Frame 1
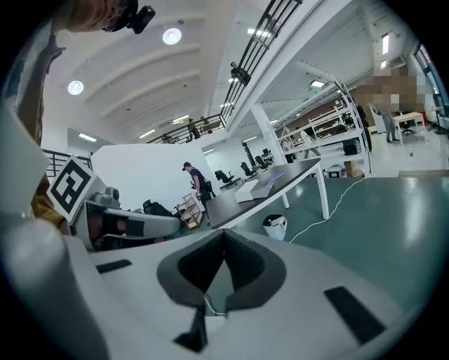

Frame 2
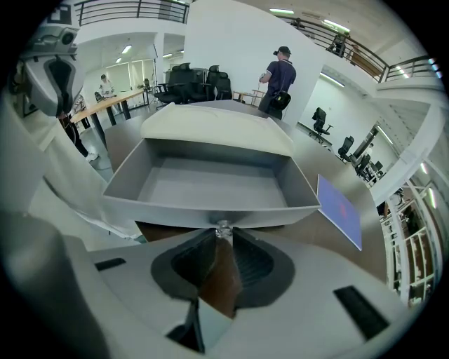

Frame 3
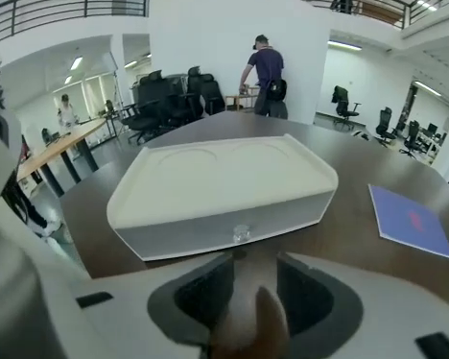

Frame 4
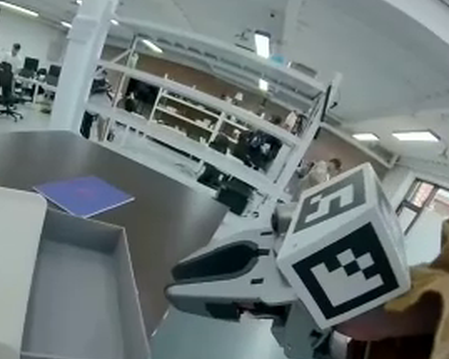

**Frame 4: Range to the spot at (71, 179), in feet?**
approx. 1.9 ft

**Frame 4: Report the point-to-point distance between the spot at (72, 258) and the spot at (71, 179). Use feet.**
approx. 1.1 ft

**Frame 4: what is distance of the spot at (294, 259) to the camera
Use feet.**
approx. 0.5 ft

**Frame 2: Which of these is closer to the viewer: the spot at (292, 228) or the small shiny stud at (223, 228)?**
the small shiny stud at (223, 228)

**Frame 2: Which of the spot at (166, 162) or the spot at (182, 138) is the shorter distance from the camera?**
the spot at (182, 138)

